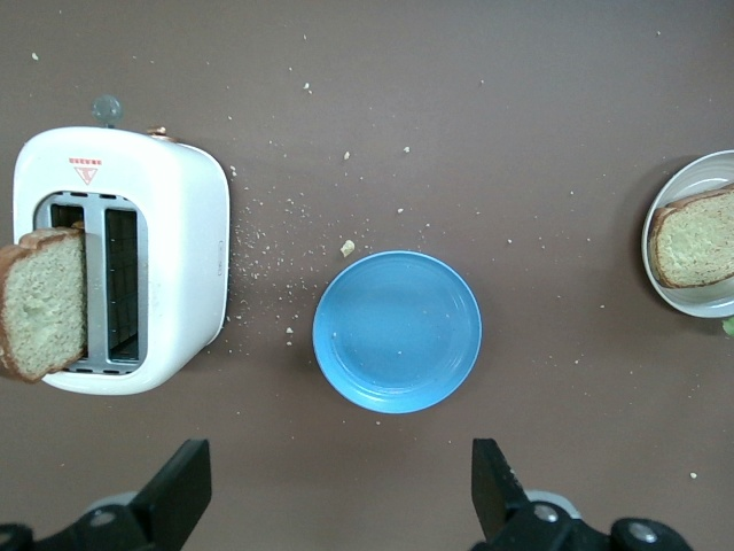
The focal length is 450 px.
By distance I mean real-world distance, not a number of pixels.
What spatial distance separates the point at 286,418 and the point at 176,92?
0.401m

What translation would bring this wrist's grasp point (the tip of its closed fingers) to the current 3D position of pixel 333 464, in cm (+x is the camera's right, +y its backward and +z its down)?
(-3.8, -40.9, 17.5)

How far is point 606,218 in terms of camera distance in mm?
532

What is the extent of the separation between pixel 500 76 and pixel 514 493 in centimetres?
48.8

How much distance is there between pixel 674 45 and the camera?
19.63 inches

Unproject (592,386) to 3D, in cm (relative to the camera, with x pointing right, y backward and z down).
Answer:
(28.6, -57.0, 13.6)

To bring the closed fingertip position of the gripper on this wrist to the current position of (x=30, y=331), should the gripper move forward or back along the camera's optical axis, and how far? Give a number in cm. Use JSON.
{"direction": "forward", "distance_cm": 15.0}

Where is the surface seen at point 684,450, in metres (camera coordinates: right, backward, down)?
(0.422, -0.594, 0.229)

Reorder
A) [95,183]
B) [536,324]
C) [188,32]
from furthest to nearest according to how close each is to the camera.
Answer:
[536,324], [188,32], [95,183]

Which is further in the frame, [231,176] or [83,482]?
[83,482]

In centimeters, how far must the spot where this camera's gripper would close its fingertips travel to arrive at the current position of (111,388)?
29.5

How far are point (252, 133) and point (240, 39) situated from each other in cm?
9.8

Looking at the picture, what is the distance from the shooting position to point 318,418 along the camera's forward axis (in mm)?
560

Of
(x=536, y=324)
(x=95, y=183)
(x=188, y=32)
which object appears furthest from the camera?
(x=536, y=324)

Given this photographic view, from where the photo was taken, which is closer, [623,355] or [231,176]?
[231,176]

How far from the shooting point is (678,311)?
55.7 cm

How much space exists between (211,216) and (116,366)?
16.0 centimetres

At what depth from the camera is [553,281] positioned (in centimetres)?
54.3

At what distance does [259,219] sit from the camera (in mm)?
512

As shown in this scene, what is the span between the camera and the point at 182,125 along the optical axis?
489 mm

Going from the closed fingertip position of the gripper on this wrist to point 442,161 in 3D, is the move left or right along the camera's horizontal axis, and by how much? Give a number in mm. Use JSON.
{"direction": "right", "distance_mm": 92}

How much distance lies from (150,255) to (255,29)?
28.3cm

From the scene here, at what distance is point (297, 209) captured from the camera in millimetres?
512

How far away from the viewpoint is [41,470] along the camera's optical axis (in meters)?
0.555

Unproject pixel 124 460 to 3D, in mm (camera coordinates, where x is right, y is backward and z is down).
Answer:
(-312, -558, 228)

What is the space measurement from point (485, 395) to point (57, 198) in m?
0.497
